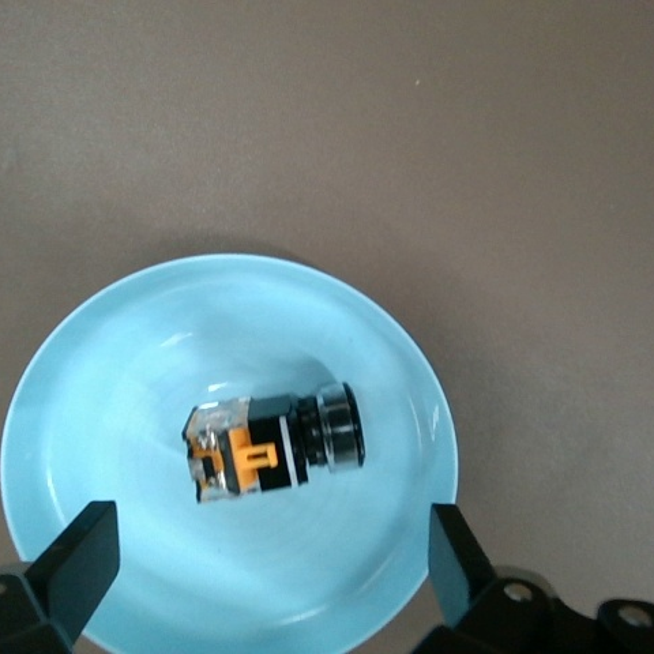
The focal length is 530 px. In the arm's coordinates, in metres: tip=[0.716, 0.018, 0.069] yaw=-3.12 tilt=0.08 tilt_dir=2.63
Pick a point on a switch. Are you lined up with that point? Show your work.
Switch: at (273, 448)
Spot straight below the gripper: (272, 485)
Offset right in the image ≈ 0.000 m
Offset up in the image ≈ 0.014 m
Image right, in the arm's axes = (cos(yaw), sin(yaw)) = (cos(-3.12), sin(-3.12)) = (-1.000, -0.022)
Image up, in the arm's axes = (-sin(yaw), cos(yaw)) = (0.022, -1.000)
Move = offset right × image right + offset up × image up = 0.000 × (-1.000, -0.022) + 0.014 × (0.022, -1.000) = (0.000, -0.014) m
Goal = tip + move = (0.716, 0.018) + (0.000, -0.014) = (0.716, 0.004) m
Length of the move = √(0.000² + (-0.014)²) = 0.014 m
Lined up (within 0.02 m)? 0.014 < 0.02, so yes
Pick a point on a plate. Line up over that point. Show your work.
Plate: at (126, 380)
Spot straight below the gripper: (272, 485)
Offset right in the image ≈ -0.061 m
Offset up in the image ≈ 0.035 m
Image right, in the arm's axes = (cos(yaw), sin(yaw)) = (cos(-3.12), sin(-3.12)) = (-1.000, -0.022)
Image up, in the arm's axes = (-sin(yaw), cos(yaw)) = (0.022, -1.000)
Move = offset right × image right + offset up × image up = -0.061 × (-1.000, -0.022) + 0.035 × (0.022, -1.000) = (0.062, -0.034) m
Goal = tip + move = (0.716, 0.018) + (0.062, -0.034) = (0.778, -0.016) m
Length of the move = √(0.062² + (-0.034)²) = 0.071 m
Lined up before the move (within 0.02 m)? 0.071 ≥ 0.02, so no
